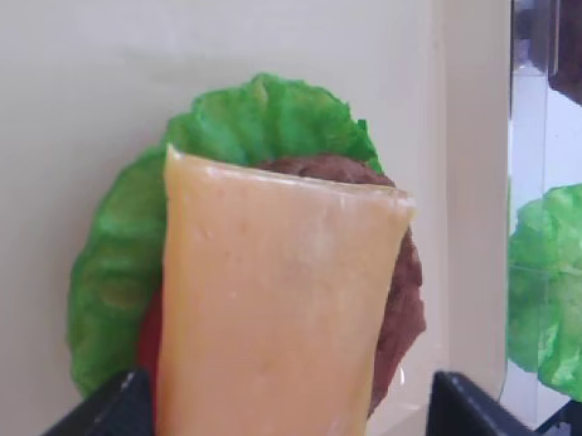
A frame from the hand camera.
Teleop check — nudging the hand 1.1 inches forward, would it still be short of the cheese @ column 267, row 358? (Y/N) N
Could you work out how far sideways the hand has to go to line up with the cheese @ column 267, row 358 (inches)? left 0.2 inches
